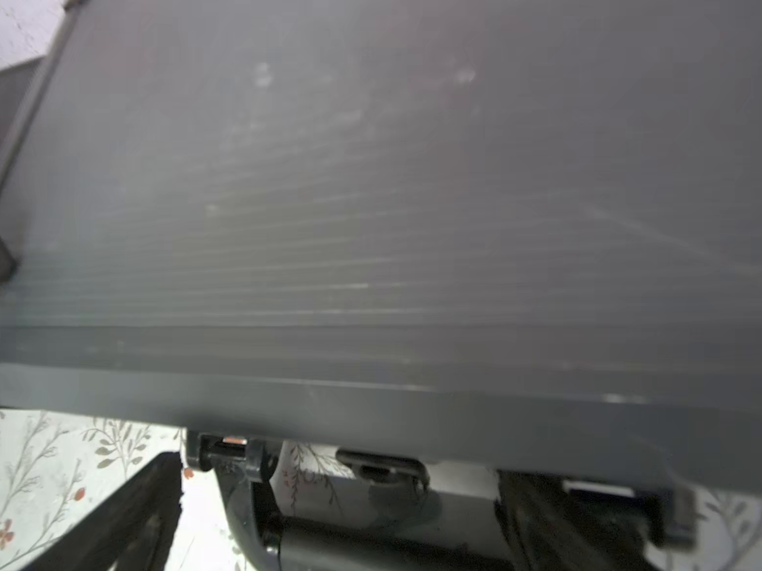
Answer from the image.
distance from camera to the handle near column 382, row 538	12cm
finger alignment to the handle near column 382, row 538	Right by 2cm and down by 5cm
